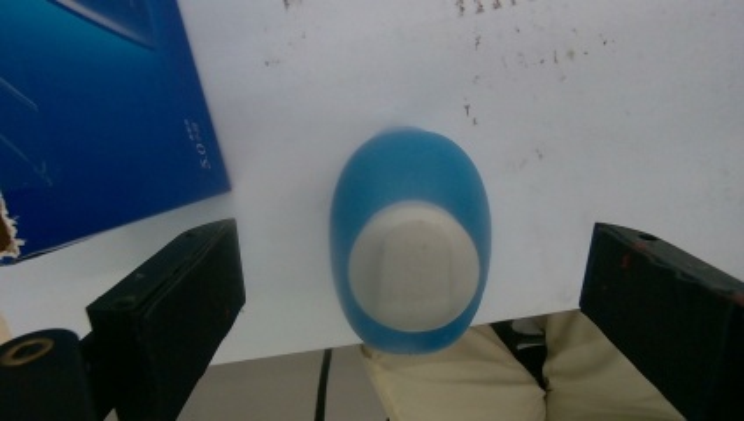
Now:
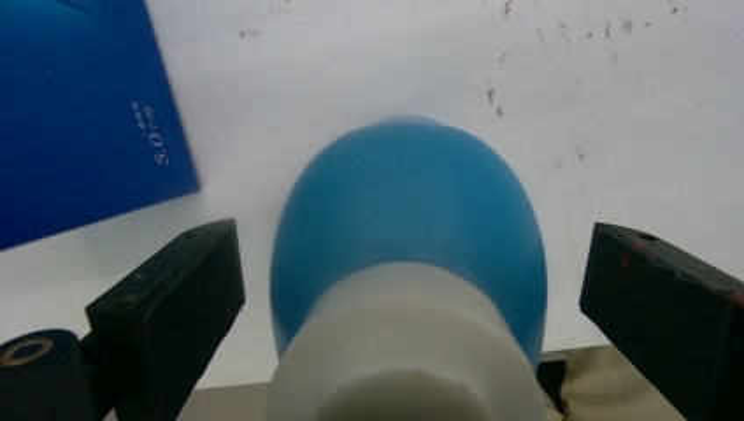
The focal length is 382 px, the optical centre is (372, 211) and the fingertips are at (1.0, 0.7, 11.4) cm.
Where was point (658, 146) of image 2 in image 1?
[600, 147]
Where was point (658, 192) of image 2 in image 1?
[603, 183]
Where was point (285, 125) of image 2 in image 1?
[302, 136]
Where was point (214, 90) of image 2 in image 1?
[244, 108]
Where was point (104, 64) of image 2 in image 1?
[166, 89]
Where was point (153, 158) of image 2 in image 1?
[199, 164]
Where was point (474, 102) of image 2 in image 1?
[454, 114]
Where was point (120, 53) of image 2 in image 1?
[175, 81]
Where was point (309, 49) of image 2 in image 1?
[321, 75]
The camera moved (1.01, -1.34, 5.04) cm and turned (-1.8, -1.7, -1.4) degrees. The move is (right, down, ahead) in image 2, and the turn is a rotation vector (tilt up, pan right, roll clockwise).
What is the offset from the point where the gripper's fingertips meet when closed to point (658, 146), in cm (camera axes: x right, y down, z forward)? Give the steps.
In image 1: (600, 147)
Lens distortion: small
Without the rotation = (600, 147) rotated by (1.8, 1.7, 1.4) degrees = (619, 139)
Disparity in x = 619 - 658 = -39 px
Pixels from centre = 619 - 372 = 247 px
Depth = (focal length * move right - pixels from centre * move ahead) / disparity = (382 * 1.01 - 247 * 5.04) / (-39) = (385.82 - 1244.88) / (-39) = -859.06 / (-39) = 22.0 cm
Right of the camera: about 16.7 cm
Down from the camera: about -3.8 cm
Offset = (right, down, depth) - fingertips = (16.7, -3.8, 22.0) - (1.0, 0.7, 11.4) = (15.7, -4.5, 10.6) cm
If I closed now, would that point be between the fingertips? no
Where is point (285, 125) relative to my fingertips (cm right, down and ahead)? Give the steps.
In image 1: (302, 136)
Lens distortion: small
Without the rotation = (302, 136) rotated by (1.8, 1.7, 1.4) degrees = (315, 122)
Disparity in x = 315 - 285 = 30 px
Pixels from centre = 315 - 372 = -57 px
Depth = (focal length * move right - pixels from centre * move ahead) / disparity = (382 * 1.01 - (-57) * 5.04) / 30 = (385.82 - (-287.28)) / 30 = 673.1 / 30 = 22.4 cm
Right of the camera = (x - centre x) * depth / focal length = (285 - 372) * 22.4 / 382 = -5.1 cm
Down from the camera = (y - centre y) * depth / focal length = (125 - 211) * 22.4 / 382 = -5.0 cm
Offset = (right, down, depth) - fingertips = (-5.1, -5.0, 22.4) - (1.0, 0.7, 11.4) = (-6.1, -5.7, 11.0) cm
If I closed now, would that point be between the fingertips? no
